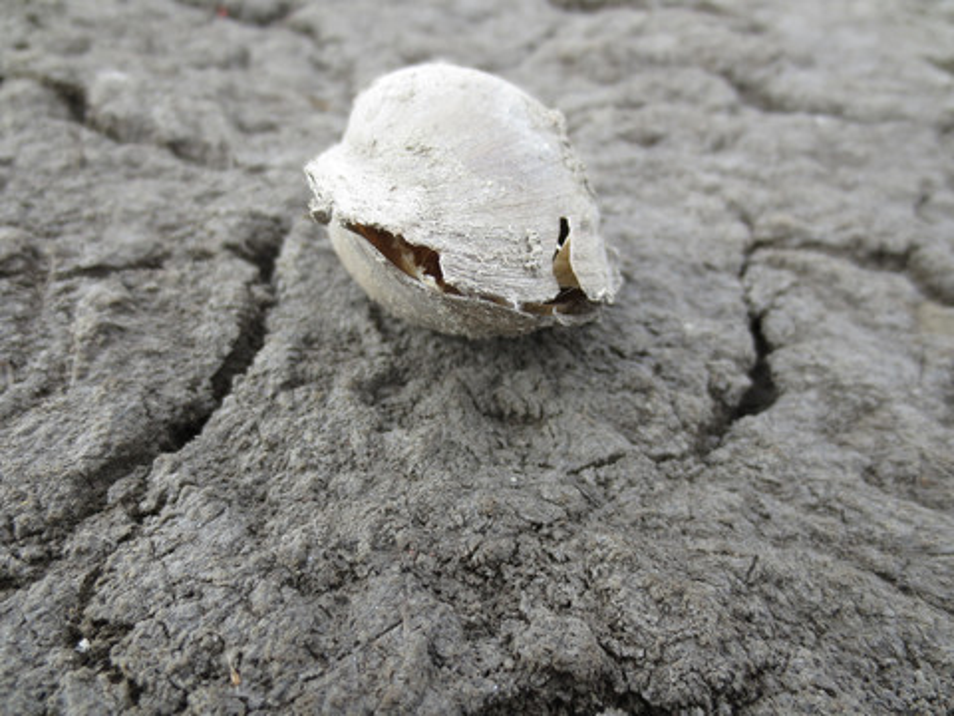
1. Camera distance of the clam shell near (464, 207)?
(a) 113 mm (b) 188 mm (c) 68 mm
a
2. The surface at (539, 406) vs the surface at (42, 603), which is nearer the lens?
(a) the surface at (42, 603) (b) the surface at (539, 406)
a
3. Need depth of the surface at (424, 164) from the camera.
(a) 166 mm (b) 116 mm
b
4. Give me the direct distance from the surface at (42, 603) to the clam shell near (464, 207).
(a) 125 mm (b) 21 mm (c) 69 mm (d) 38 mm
c
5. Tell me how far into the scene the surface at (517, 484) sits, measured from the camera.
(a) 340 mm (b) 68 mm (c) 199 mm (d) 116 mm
d
